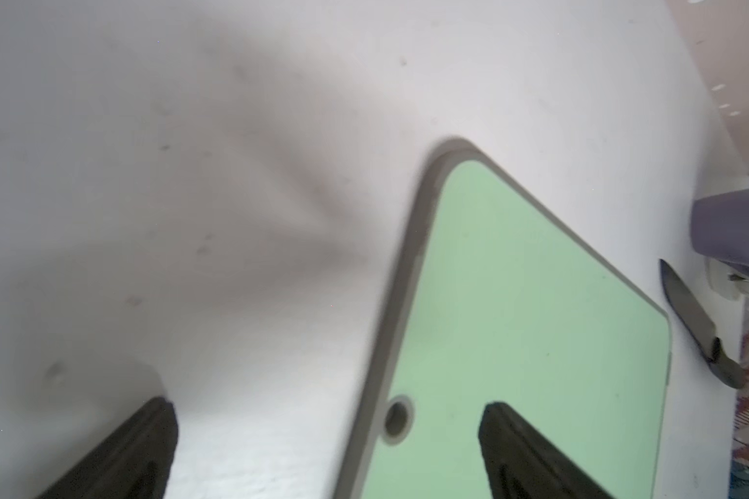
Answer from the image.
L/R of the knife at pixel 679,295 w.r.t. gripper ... Right.
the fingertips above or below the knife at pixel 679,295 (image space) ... Below.
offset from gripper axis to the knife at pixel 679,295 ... Right 33.6 centimetres, down 10.8 centimetres.
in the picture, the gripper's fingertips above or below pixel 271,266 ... Below.
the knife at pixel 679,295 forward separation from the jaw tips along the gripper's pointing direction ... 19.4 centimetres.
